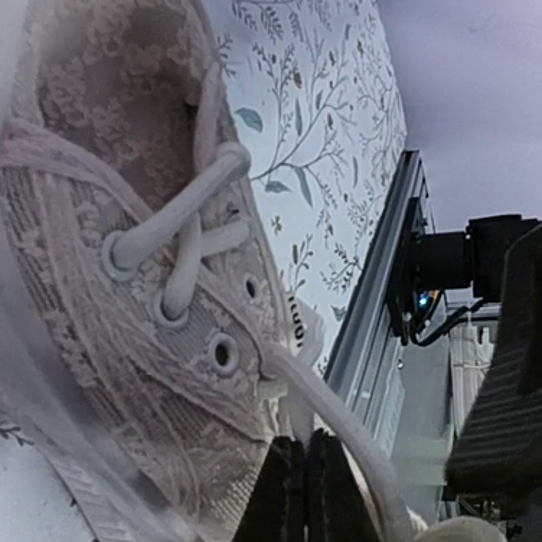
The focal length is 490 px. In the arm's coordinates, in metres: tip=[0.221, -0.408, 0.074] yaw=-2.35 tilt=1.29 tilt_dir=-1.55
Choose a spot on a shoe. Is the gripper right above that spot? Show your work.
Shoe: pixel (46, 159)
Spot straight below the gripper: (77, 420)
Gap right in the image ≈ -0.054 m
Gap up in the image ≈ 0.048 m
Image right, in the arm's axes = (cos(yaw), sin(yaw)) = (cos(-2.35), sin(-2.35)) = (-0.703, -0.711)
Image up, in the arm's axes = (-sin(yaw), cos(yaw)) = (0.711, -0.703)
Move = gap right * image right + gap up * image up = -0.054 * (-0.703, -0.711) + 0.048 * (0.711, -0.703) = (0.072, 0.005) m
Goal = tip + move = (0.221, -0.408) + (0.072, 0.005) = (0.293, -0.403) m
Distance to move = sqrt(0.072^2 + 0.005^2) = 0.072 m
Lined up (within 0.02 m)? 0.072 >= 0.02, so no
